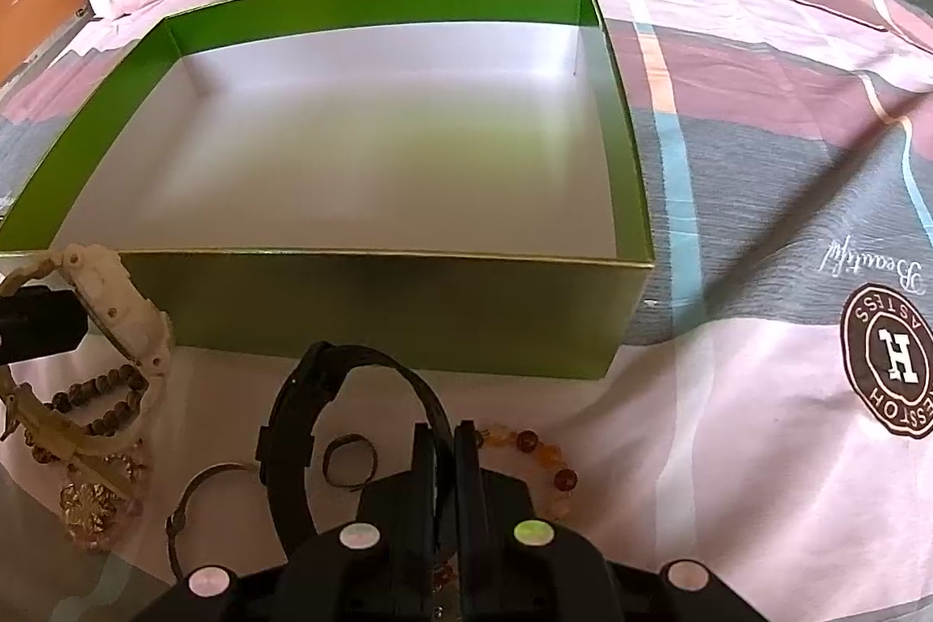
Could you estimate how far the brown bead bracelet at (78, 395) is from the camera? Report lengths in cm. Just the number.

19.4

